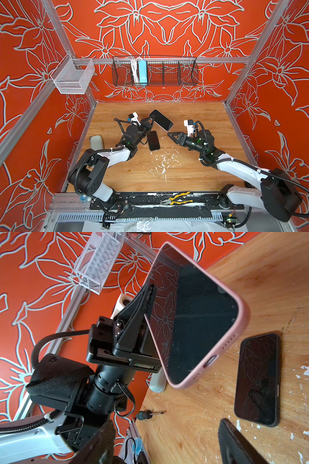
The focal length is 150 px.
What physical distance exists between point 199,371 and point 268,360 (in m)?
0.230

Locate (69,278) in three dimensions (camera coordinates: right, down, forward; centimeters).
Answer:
(-35.4, -27.3, 64.6)

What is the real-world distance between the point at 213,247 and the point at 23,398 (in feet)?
2.986

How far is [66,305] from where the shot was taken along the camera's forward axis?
0.649 metres

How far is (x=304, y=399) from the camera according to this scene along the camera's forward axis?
0.189 meters

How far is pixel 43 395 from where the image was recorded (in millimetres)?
239

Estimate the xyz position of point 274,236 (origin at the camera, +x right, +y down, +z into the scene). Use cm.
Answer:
(30.6, -26.3, 33.7)

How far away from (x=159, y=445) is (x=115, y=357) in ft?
1.237

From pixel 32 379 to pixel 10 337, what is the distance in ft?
1.725

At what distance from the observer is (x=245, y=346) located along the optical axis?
0.296 m

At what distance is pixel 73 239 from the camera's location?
64.5 centimetres

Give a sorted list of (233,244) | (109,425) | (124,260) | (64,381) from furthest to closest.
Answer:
(124,260) > (233,244) > (64,381) > (109,425)

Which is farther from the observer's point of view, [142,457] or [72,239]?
[72,239]

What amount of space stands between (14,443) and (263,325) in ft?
1.680

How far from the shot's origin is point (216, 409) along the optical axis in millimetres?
319

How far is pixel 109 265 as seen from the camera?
1.865ft

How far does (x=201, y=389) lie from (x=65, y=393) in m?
0.300

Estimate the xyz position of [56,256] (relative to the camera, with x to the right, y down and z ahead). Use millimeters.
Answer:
(-396, -350, 629)

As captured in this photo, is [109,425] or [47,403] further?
[47,403]

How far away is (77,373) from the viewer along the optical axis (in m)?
0.246

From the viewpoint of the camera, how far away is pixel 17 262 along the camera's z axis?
0.592 meters

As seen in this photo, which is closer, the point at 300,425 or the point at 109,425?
the point at 109,425

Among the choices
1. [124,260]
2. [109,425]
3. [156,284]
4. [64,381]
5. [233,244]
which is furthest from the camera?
[124,260]
